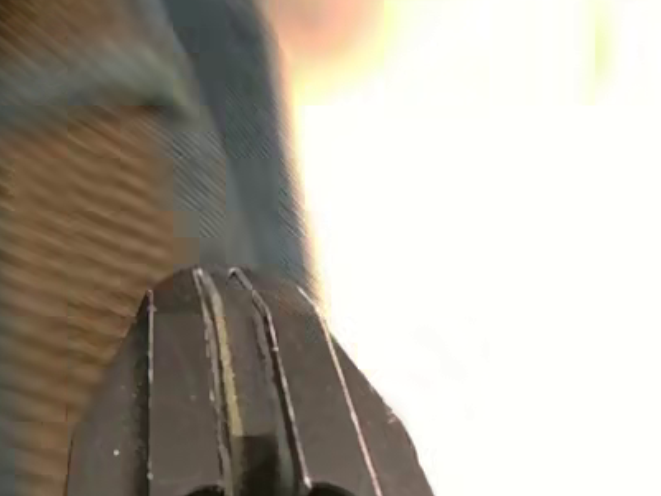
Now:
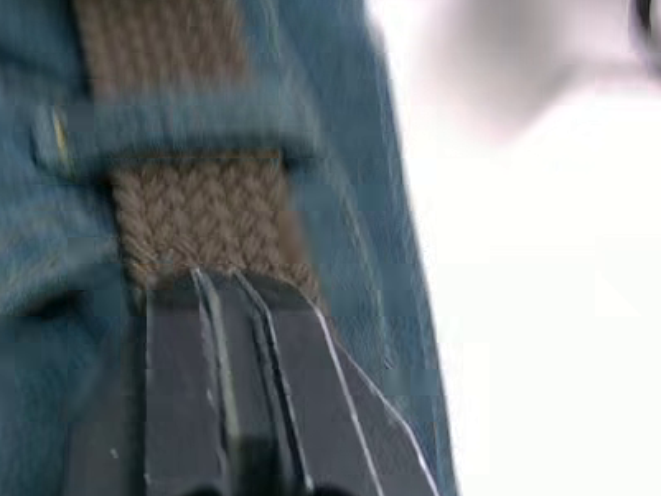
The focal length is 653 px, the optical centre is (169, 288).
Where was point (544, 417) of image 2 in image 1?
[511, 261]
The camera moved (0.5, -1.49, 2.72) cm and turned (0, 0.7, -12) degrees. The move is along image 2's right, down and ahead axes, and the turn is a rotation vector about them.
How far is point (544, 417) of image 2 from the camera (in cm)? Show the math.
Same point in image 1: (511, 261)
Lens distortion: too large to triangulate
Estimated depth ≈ 12.5 cm
